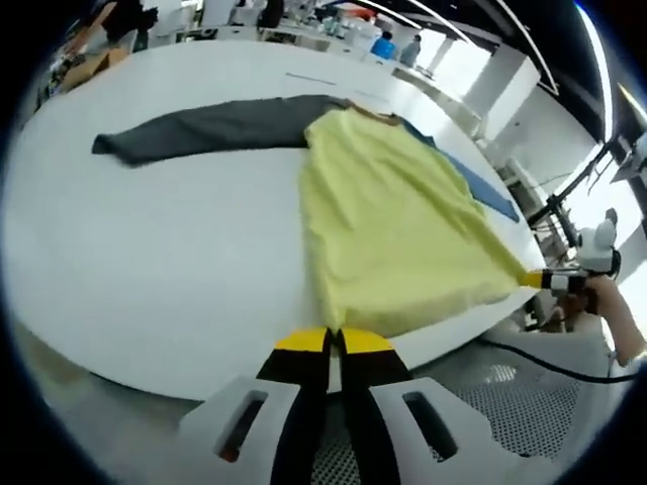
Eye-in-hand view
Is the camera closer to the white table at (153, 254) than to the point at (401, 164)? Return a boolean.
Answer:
true
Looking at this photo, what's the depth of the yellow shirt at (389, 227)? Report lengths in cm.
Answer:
Approximately 19.8 centimetres.
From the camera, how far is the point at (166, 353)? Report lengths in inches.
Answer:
Roughly 3.5 inches from the viewpoint.
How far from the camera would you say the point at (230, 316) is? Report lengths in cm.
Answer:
The depth is 12.0 centimetres.
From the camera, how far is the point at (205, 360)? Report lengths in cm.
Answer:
Estimated at 9.9 centimetres.
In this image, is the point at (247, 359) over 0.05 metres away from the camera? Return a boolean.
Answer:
true
